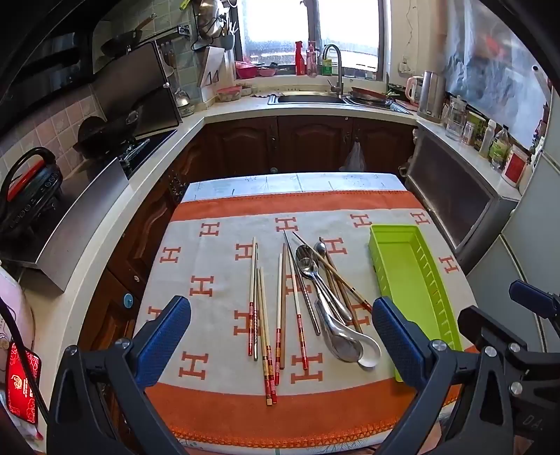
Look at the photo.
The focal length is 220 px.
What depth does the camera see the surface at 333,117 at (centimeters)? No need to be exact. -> 88 centimeters.
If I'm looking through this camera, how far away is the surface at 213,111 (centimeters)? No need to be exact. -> 93 centimeters.
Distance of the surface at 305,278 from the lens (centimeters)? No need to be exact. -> 38 centimeters.
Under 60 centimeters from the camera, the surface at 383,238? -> Yep.
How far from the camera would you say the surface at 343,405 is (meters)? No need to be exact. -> 0.22 meters.
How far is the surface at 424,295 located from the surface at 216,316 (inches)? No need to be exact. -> 15 inches.
